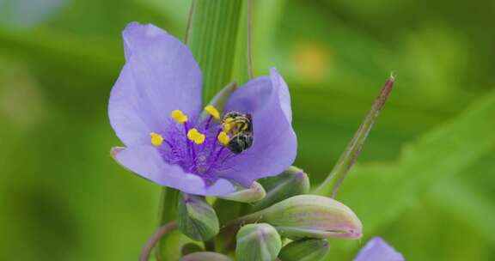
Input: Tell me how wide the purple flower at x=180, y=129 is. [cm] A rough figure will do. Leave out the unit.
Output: 3
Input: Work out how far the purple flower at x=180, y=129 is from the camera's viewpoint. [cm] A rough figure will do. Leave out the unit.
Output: 17
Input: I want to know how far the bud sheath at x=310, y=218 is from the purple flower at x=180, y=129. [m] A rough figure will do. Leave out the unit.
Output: 0.03
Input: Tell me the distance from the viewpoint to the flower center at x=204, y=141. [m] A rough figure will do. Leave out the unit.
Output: 0.17
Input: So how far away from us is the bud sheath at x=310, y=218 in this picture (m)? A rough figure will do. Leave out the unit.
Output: 0.15
